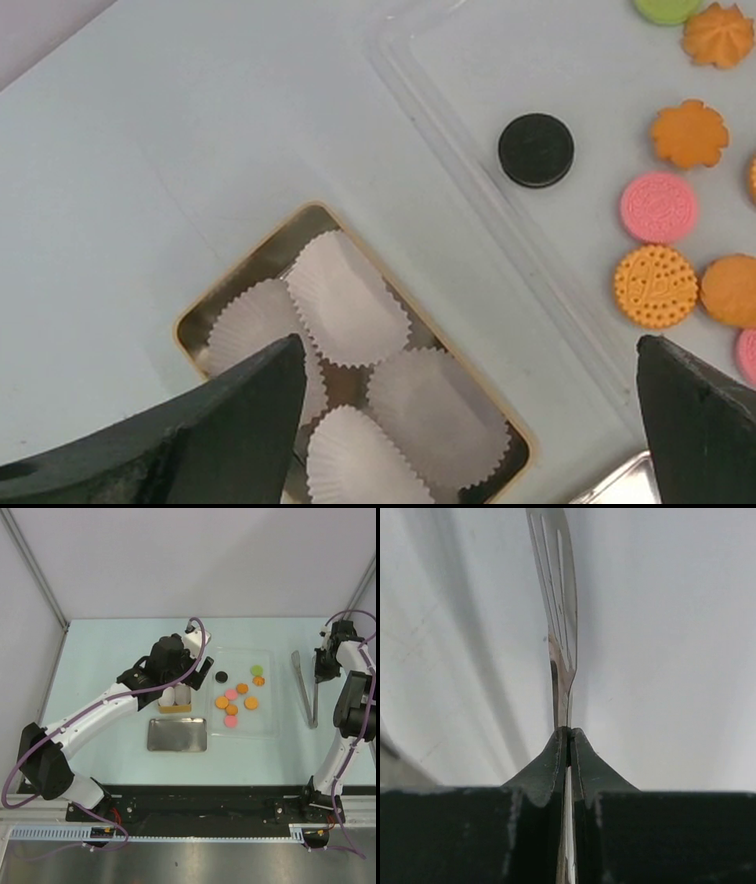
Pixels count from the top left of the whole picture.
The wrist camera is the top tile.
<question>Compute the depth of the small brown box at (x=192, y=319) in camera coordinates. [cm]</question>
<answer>36.7 centimetres or so.</answer>
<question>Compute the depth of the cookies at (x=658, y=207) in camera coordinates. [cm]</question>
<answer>37.5 centimetres or so.</answer>
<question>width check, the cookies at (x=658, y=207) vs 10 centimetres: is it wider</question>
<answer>No</answer>
